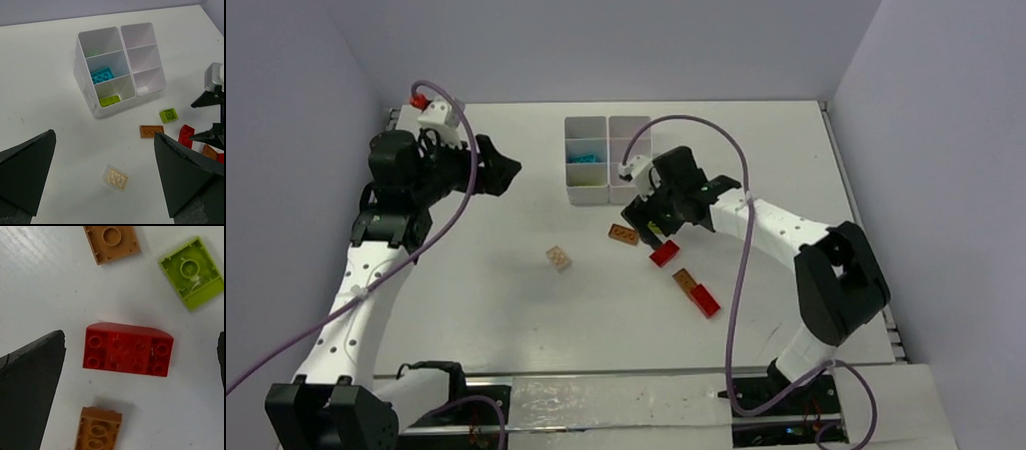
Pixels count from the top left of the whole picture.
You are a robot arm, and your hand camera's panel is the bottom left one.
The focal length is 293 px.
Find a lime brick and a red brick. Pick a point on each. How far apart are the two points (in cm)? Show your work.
Lime brick: pixel (193, 272), depth ≈ 20.1 cm
Red brick: pixel (127, 348), depth ≈ 21.2 cm
Offset in the image plane ≈ 7.1 cm
Depth offset = 21.2 - 20.1 = 1.1 cm
Straight-line distance = √(offset in the image plane² + depth offset²) = √(7.1² + 1.1²) = 7.2 cm
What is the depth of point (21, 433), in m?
0.10
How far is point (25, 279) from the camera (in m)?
0.21
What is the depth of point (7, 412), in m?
0.09
